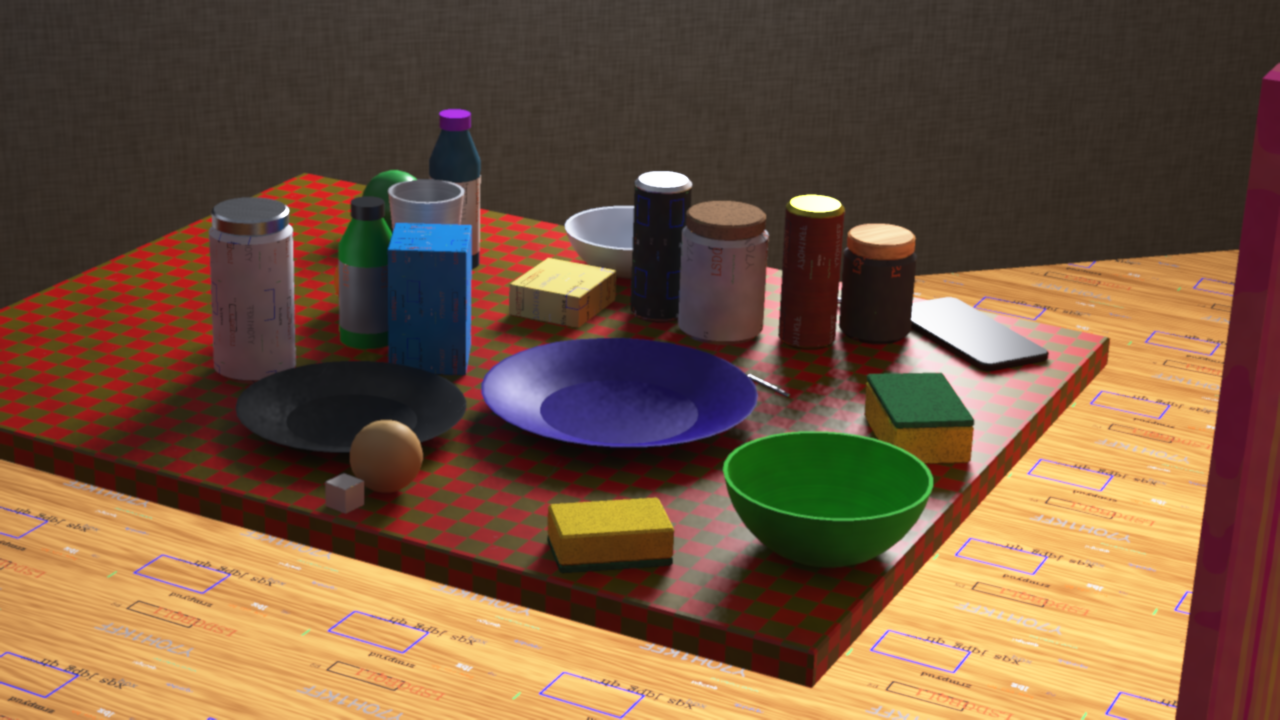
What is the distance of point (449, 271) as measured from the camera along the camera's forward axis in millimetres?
2062

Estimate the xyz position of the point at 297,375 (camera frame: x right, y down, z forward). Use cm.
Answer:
(-29.5, 1.3, 204.8)

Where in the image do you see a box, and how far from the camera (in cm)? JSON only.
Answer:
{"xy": [562, 292], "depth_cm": 221.1}

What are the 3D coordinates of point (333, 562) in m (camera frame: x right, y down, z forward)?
(-0.486, 0.321, 3.780)

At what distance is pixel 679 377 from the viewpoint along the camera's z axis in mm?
2088

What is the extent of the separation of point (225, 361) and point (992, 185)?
10.591ft

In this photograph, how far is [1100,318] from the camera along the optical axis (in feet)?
16.065

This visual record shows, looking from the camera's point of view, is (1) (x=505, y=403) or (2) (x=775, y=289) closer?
(1) (x=505, y=403)

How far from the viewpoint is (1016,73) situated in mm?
4985

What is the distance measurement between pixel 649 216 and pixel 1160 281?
312.6 cm

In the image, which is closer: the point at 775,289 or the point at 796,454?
the point at 796,454

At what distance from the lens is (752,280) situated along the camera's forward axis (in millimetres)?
2167

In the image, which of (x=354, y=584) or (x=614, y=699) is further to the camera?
(x=354, y=584)

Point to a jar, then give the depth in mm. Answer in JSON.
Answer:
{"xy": [878, 284], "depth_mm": 2172}

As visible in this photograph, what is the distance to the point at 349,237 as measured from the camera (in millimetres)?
2121

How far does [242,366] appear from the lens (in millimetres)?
2054

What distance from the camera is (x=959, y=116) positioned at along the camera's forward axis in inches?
196.13

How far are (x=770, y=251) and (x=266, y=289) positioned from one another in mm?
2998

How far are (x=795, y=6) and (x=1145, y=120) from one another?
2.860ft
